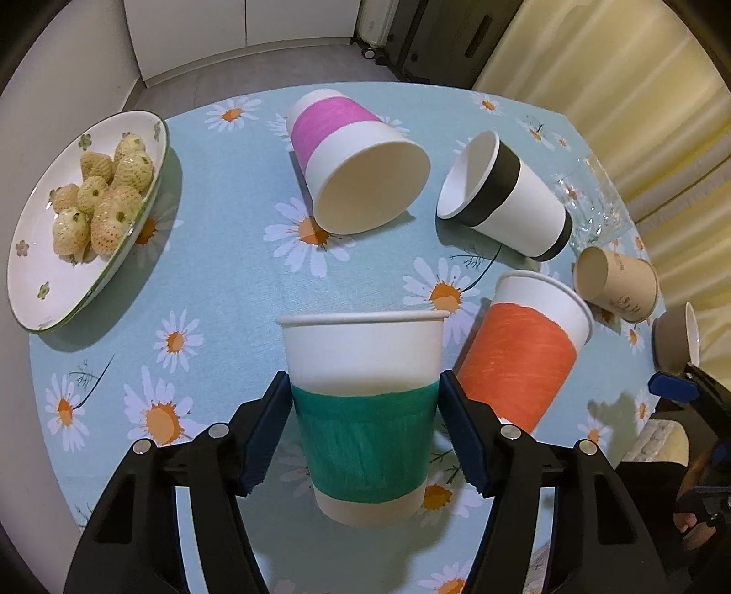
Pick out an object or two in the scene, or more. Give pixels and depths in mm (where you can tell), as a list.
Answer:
- orange-banded cup (526, 361): 123 mm
- black-banded cup (507, 197): 151 mm
- teal band (363, 411)
- brown cup (617, 283)
- daisy tablecloth (219, 274): 161 mm
- pink-banded cup (361, 156): 122 mm

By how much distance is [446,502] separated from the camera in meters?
0.150

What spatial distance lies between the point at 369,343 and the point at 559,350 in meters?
0.106

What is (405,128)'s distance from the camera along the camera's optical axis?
0.743 ft

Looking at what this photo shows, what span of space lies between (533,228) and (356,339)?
0.155 meters

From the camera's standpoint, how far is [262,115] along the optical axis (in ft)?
0.661

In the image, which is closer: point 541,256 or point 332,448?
point 332,448

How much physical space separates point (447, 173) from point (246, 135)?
176 millimetres

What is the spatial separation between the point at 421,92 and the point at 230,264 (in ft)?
0.915

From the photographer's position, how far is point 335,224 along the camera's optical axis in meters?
0.164

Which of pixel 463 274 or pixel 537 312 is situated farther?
pixel 463 274

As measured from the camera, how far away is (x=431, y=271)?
19.1 cm

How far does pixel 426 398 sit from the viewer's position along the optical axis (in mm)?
99

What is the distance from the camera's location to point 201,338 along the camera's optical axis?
0.149 metres

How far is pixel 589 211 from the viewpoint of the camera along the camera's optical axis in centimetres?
19.4

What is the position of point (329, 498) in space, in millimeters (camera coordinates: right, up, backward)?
(-16, -81, -98)

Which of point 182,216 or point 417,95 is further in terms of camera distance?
point 417,95

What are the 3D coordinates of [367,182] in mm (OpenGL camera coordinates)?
(0, 66, -142)
